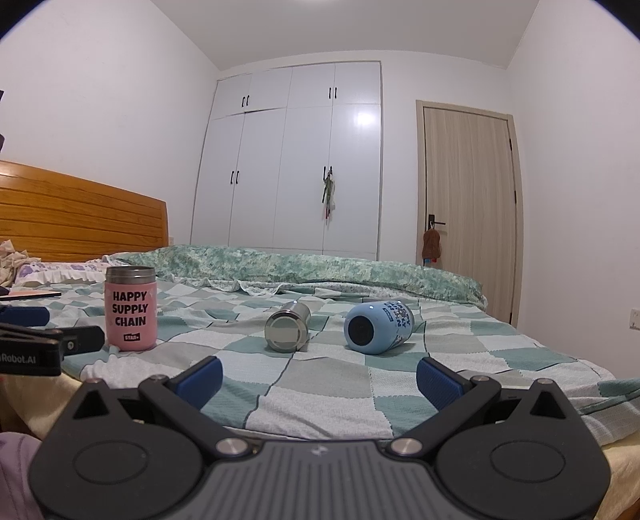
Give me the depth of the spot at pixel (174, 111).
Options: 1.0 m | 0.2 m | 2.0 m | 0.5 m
2.0 m

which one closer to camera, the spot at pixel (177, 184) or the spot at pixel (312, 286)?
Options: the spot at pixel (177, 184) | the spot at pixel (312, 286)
the spot at pixel (312, 286)

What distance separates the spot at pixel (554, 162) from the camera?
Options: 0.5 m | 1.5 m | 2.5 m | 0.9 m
1.5 m

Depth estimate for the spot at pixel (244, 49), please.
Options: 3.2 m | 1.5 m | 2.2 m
2.2 m

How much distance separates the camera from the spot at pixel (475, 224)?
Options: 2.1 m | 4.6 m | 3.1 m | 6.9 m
2.1 m

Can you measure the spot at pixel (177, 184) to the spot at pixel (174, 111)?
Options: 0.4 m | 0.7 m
0.7 m

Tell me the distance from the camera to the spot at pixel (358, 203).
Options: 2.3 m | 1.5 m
2.3 m

